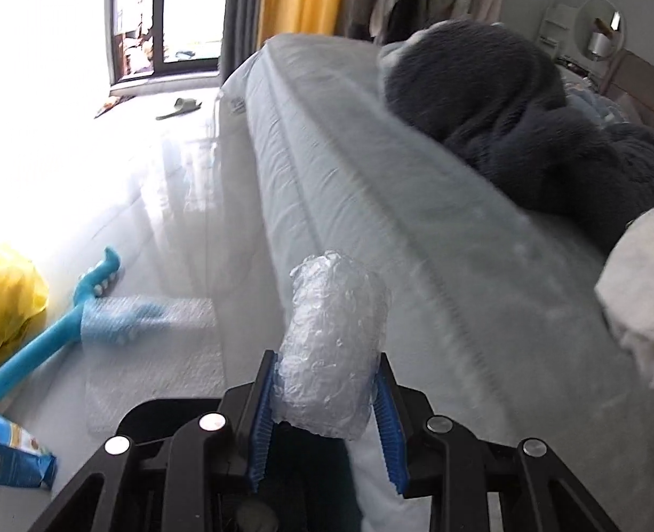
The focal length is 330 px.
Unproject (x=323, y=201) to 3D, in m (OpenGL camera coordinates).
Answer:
(-0.003, 0.063, -0.317)

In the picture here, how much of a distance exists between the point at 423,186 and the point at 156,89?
6.387 feet

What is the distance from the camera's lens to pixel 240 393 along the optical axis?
93 millimetres

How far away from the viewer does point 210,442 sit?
0.221 ft

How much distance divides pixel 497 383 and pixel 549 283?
4.06 inches

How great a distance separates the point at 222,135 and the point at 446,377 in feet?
4.230

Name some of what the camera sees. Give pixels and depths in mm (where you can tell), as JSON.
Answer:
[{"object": "floor", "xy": [156, 202], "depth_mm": 879}, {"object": "flat clear bubble-wrap sheet", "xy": [156, 367]}, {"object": "dark fleece blanket", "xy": [513, 111], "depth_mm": 263}, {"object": "bed", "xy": [433, 244], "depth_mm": 224}]

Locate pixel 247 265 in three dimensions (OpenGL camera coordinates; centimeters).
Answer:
(-18.8, 0.1, -76.2)

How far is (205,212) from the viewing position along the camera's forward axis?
873 mm

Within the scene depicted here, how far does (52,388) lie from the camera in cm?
45.6

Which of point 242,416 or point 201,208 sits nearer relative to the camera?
point 242,416

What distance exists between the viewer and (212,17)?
1495mm

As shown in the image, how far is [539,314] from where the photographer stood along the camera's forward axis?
0.182 m

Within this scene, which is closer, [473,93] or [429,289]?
[429,289]

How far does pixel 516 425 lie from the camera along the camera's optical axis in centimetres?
13.4

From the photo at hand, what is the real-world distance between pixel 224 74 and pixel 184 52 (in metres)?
0.518

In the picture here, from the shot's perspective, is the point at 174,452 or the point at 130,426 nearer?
the point at 174,452

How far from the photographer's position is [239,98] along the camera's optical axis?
1.032m
